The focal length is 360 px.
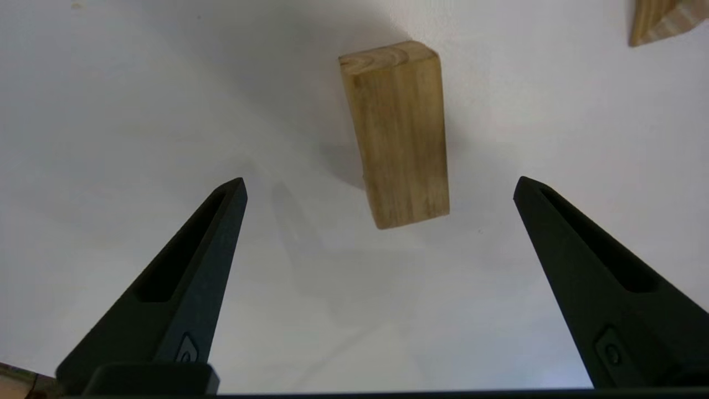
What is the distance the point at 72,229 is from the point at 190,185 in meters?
0.057

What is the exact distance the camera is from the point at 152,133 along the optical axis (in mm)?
136

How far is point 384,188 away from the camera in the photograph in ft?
0.420

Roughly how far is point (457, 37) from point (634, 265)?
9.5 cm

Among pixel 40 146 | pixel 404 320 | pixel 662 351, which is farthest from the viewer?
pixel 404 320

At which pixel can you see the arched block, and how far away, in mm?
(397, 136), 118 mm

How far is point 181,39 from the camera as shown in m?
0.120

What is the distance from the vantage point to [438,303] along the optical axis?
21.3 centimetres

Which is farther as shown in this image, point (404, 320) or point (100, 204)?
point (404, 320)

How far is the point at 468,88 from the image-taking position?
0.469 feet

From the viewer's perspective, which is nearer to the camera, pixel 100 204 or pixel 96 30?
pixel 96 30

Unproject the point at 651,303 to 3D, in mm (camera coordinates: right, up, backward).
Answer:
(59, -20, -71)

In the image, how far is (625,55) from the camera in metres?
0.143

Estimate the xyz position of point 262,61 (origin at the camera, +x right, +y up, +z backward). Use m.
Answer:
(-0.035, 0.051, -0.127)

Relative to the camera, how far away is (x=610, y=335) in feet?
0.253

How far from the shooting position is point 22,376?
0.199 m

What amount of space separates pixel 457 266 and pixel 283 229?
0.097 m

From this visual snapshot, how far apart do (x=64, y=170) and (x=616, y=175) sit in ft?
0.811
